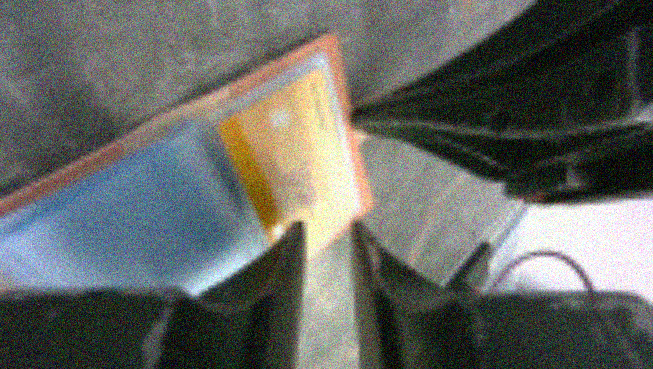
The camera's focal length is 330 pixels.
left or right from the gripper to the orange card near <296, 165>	left
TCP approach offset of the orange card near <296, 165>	0.020 metres
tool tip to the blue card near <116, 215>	0.081 metres
